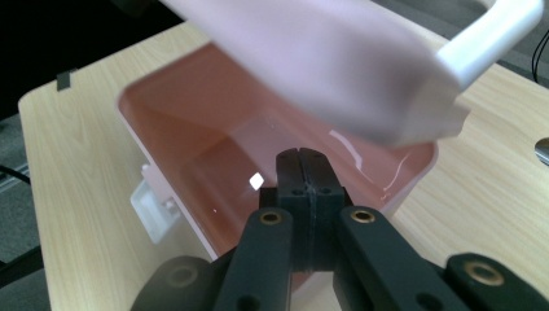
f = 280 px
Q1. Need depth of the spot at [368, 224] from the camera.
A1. Around 6.8 cm.

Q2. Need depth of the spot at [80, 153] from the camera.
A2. Around 37.0 cm.

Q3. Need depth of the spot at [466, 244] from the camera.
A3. Around 26.2 cm.

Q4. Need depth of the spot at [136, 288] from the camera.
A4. Around 27.0 cm.

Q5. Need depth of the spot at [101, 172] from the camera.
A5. Around 34.9 cm.

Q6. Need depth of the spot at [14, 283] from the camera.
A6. Around 36.0 cm.

